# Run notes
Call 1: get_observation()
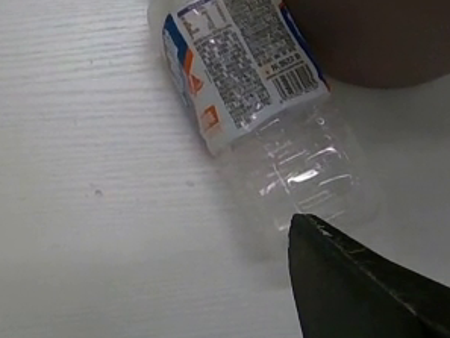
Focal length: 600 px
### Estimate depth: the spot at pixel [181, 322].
I'd say 341 millimetres.

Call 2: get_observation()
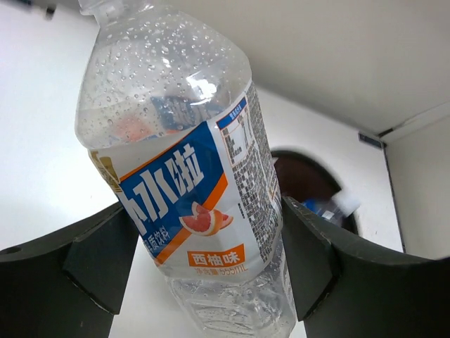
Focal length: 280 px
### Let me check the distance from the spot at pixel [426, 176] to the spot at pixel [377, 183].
About 177 millimetres.

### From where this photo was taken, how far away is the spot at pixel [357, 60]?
Approximately 683 millimetres.

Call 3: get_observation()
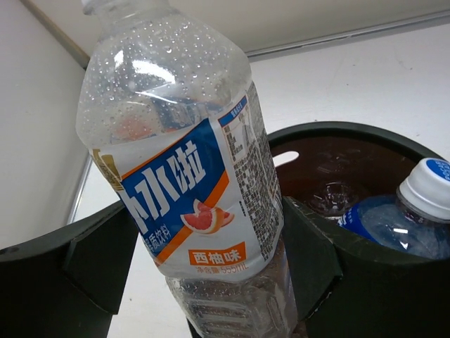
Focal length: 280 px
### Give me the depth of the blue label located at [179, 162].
It's roughly 99 millimetres from the lens.

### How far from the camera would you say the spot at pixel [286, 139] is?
Roughly 214 millimetres.

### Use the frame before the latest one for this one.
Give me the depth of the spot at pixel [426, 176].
Depth: 853 millimetres.

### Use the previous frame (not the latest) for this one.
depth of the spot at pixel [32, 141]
About 458 millimetres.

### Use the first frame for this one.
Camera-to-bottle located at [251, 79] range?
Around 293 millimetres.

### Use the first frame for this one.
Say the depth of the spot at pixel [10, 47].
Its depth is about 342 millimetres.

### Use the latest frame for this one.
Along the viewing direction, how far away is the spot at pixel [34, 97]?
The spot at pixel [34, 97] sits about 604 millimetres away.

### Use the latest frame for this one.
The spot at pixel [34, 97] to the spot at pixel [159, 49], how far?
Roughly 645 millimetres.

